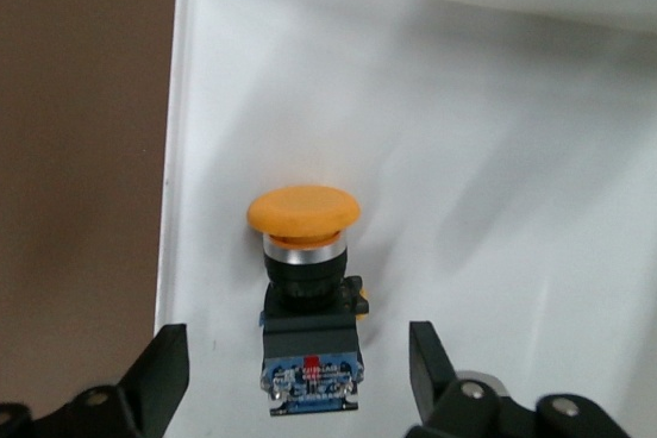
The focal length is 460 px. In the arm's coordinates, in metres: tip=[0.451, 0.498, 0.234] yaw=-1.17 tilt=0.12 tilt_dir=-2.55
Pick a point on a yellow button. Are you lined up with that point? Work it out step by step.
Yellow button: pixel (302, 293)
Going straight down, the gripper lands at: (298, 337)
Error right in the image ≈ 0.002 m
Error up in the image ≈ 0.021 m
Image right, in the arm's axes = (cos(yaw), sin(yaw)) = (cos(-1.17), sin(-1.17)) = (0.390, -0.921)
Image up, in the arm's axes = (-sin(yaw), cos(yaw)) = (0.921, 0.390)
Move = error right · image right + error up · image up = 0.002 · (0.390, -0.921) + 0.021 · (0.921, 0.390) = (0.020, 0.006) m
Target = tip + move = (0.451, 0.498) + (0.020, 0.006) = (0.471, 0.504) m
Distance to move = √(0.020² + 0.006²) = 0.021 m
Lined up (within 0.02 m)? 0.021 ≥ 0.02, so no
